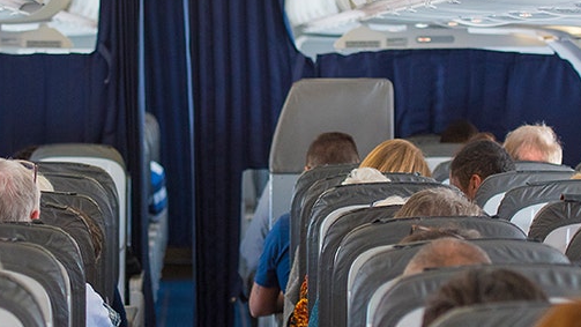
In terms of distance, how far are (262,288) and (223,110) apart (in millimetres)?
2769

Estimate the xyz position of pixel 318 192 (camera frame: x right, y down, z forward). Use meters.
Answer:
(0.14, 0.15, 7.49)

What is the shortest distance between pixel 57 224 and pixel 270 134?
4855 mm

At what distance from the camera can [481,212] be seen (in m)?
6.14

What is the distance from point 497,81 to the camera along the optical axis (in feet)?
47.2

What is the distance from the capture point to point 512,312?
3163 mm

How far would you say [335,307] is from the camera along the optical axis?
5.16 m

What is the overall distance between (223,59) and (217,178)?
35.4 inches

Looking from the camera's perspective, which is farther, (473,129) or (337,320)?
(473,129)

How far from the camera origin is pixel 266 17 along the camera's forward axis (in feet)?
35.2

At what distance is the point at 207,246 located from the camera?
421 inches

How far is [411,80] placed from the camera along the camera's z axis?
14221mm

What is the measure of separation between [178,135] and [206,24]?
605cm

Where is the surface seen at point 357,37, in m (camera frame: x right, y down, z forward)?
(0.66, -1.24, 14.21)

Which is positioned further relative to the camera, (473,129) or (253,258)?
(473,129)

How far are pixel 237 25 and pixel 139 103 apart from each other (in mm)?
1045

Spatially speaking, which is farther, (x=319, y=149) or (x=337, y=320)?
(x=319, y=149)

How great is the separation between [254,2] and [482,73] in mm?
4282

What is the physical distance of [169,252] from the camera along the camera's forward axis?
1617 centimetres

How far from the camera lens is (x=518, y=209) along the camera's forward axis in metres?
6.66

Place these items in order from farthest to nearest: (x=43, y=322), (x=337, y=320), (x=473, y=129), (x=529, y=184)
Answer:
(x=473, y=129)
(x=529, y=184)
(x=337, y=320)
(x=43, y=322)

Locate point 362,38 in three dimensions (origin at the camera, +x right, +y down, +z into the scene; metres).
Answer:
(0.70, -1.23, 14.21)

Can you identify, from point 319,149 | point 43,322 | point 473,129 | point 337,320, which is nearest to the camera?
point 43,322
